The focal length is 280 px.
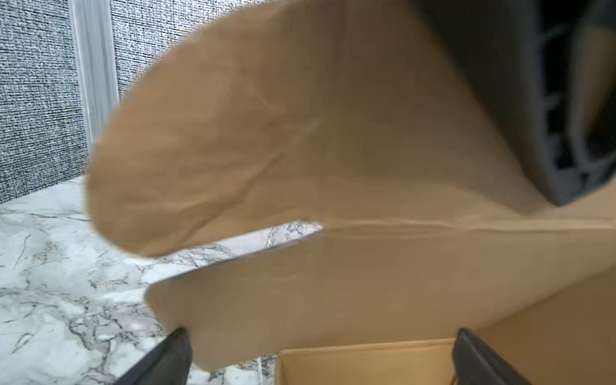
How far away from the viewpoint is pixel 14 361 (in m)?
0.216

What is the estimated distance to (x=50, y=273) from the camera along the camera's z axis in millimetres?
294

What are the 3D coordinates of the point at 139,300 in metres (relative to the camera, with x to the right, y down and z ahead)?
(-0.162, 0.098, 0.278)

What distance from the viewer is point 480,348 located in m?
0.079

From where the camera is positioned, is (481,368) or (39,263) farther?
(39,263)

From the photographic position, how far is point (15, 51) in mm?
451

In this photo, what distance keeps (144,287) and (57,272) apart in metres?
0.088

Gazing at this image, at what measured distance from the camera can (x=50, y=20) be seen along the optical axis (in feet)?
1.589

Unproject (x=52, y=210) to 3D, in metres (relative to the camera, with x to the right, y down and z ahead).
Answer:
(-0.340, 0.022, 0.391)

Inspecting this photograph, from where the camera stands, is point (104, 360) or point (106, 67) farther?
point (106, 67)

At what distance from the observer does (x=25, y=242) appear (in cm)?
33.0

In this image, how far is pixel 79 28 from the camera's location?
509mm

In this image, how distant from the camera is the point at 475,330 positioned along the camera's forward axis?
0.475ft

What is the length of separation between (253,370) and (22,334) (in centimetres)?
18.5

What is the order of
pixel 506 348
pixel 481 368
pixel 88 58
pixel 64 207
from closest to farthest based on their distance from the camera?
pixel 481 368 < pixel 506 348 < pixel 64 207 < pixel 88 58

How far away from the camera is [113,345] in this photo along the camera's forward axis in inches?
9.25

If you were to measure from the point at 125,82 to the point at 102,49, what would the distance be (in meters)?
0.061

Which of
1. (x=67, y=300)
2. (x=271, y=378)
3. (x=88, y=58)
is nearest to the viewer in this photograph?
(x=271, y=378)

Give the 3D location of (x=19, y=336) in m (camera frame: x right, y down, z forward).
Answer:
(-0.225, 0.106, 0.233)

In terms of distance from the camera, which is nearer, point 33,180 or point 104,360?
point 104,360

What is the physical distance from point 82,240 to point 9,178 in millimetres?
244

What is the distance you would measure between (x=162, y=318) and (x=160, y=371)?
0.047 feet

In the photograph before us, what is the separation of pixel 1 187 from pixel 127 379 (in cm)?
55.9
